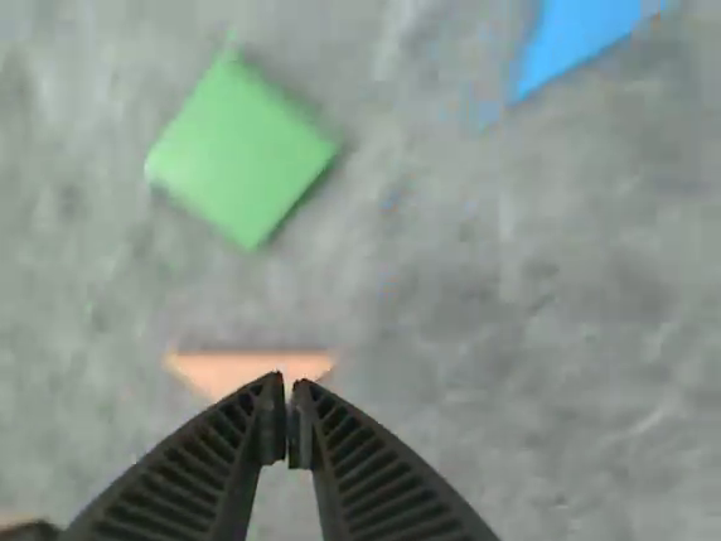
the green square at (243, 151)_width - 3.4cm
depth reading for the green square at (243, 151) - 13.8cm
